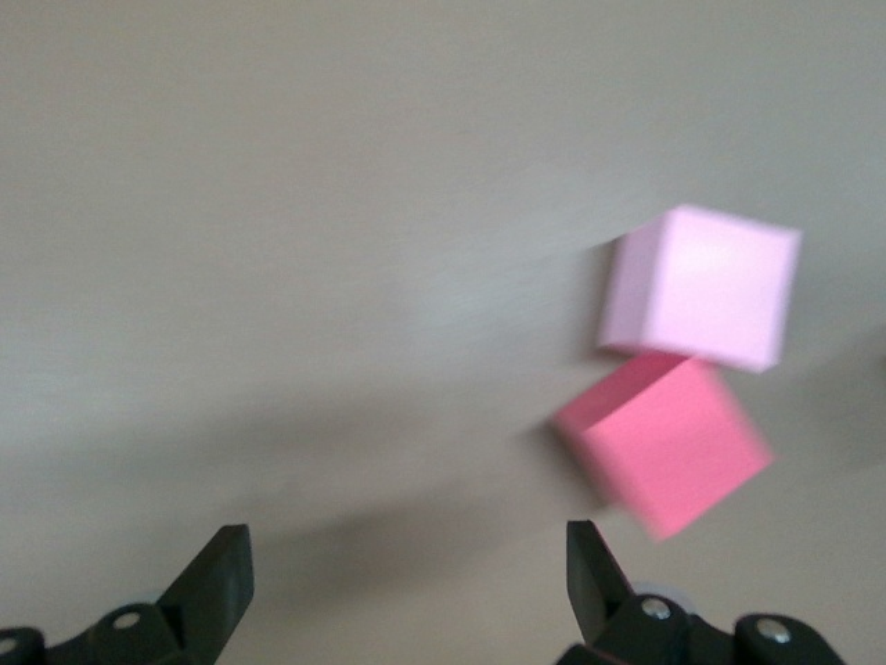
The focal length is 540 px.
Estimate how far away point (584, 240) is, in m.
0.30
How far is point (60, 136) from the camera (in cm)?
28.2
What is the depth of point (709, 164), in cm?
30.2
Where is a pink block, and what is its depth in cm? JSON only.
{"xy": [702, 277], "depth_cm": 23.7}
